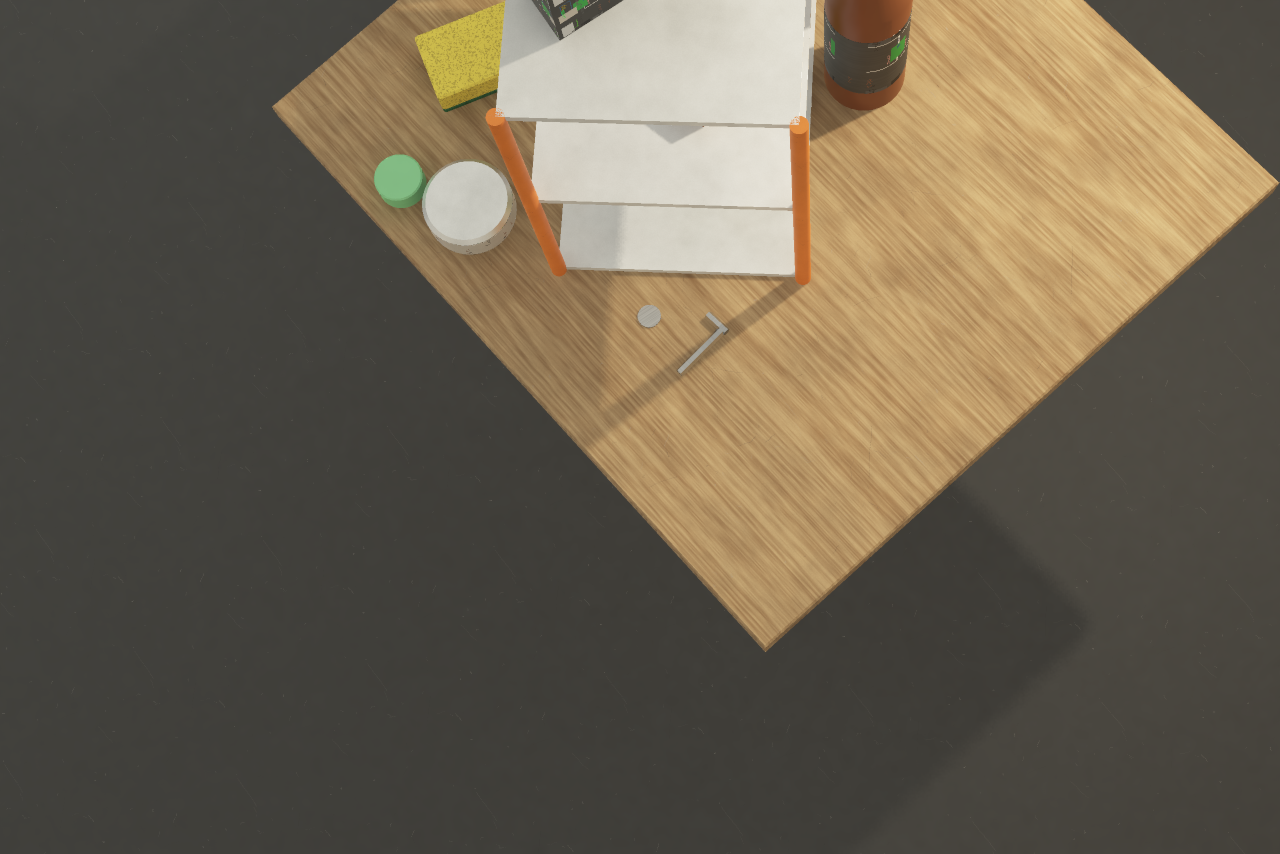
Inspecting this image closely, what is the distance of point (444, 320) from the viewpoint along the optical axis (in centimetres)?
258.8

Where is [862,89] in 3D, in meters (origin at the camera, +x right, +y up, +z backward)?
(0.203, 0.308, -1.771)

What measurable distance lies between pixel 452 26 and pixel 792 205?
436 mm

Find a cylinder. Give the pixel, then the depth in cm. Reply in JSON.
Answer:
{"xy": [400, 181], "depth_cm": 181.9}

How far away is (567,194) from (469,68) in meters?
0.266

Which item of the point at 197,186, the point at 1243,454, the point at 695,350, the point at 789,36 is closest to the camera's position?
the point at 789,36

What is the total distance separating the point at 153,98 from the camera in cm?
270.1

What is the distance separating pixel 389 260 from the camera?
8.577 ft

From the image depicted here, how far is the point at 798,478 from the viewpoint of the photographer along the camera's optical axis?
1744 millimetres

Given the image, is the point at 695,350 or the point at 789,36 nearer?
the point at 789,36

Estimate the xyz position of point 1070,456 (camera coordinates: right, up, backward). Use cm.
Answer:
(54.8, -3.8, -247.1)

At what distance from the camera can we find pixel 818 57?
1.835m

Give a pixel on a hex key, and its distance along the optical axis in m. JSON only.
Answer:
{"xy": [706, 343], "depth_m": 1.772}

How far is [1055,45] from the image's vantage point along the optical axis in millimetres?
1816

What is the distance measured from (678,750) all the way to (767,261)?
33.65 inches

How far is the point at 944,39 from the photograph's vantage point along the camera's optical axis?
1.828m

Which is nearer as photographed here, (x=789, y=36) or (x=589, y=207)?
(x=789, y=36)

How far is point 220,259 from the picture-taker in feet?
8.650

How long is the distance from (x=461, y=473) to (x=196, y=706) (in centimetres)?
45.3
